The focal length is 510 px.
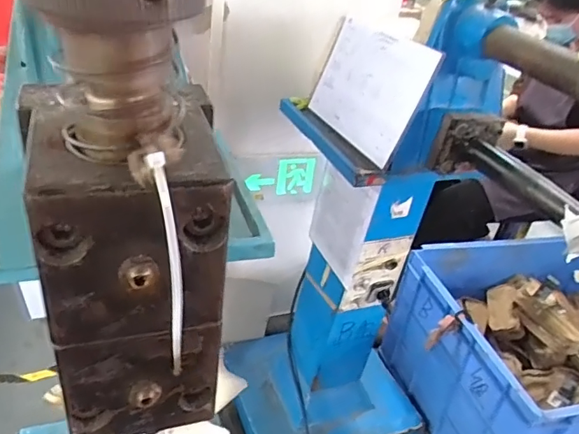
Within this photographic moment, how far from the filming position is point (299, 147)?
1.21 meters

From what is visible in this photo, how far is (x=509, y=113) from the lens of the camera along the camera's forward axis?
149.1 cm

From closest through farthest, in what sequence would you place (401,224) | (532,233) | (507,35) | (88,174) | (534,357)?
(88,174) < (507,35) < (401,224) < (534,357) < (532,233)

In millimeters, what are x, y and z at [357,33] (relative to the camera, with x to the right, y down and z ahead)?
(124, -336, 938)

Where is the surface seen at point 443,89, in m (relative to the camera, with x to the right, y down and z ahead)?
(0.252, -0.210, 0.849)

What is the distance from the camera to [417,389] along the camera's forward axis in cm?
139.4

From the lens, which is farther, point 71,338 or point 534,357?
point 534,357

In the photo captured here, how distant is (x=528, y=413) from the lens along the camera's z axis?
104.3 cm

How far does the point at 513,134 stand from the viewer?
1.37m

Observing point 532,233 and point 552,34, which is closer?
point 552,34

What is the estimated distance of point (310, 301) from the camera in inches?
49.19

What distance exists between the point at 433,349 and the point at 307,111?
2.259ft

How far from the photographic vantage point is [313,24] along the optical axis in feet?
3.41

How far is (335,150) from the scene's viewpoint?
0.91 metres

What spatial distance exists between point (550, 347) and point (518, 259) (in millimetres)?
233

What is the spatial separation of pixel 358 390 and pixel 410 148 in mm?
743

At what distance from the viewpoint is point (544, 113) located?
1444mm

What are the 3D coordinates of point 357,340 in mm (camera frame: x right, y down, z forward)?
(162, 297, 1223)

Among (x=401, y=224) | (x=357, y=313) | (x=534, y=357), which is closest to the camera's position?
(x=401, y=224)

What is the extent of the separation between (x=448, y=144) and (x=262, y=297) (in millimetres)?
778

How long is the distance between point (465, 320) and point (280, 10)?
0.80m

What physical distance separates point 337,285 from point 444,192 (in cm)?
52.4

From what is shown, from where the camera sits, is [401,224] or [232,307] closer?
[401,224]
